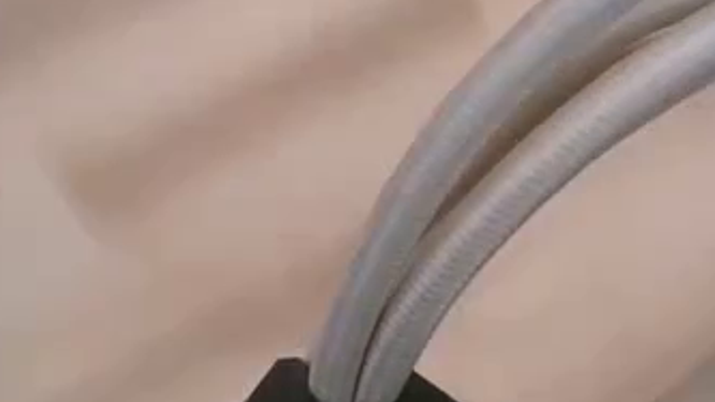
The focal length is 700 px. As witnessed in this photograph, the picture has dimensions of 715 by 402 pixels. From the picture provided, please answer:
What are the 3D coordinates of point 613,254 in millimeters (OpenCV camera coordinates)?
(124, 27, 355)

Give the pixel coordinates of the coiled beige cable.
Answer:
[621, 207]

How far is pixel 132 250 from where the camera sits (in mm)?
276

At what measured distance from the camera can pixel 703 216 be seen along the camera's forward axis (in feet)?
1.23

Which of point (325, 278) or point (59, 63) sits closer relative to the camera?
point (59, 63)

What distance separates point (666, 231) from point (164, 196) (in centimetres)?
24.9

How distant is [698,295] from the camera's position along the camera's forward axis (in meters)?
0.37

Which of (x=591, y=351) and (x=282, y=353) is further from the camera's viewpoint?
(x=591, y=351)

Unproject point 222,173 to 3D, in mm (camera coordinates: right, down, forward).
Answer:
(-57, -11, 290)

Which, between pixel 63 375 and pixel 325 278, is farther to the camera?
pixel 325 278

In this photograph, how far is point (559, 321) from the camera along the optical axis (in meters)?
0.34

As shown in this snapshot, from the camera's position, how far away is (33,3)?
267 mm

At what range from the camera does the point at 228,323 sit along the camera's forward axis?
0.29 m

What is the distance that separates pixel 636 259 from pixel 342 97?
0.557 feet

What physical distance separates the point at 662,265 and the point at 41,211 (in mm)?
296

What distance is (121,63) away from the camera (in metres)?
0.28

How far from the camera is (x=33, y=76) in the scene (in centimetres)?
26.6

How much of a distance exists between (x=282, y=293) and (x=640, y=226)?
0.607 feet
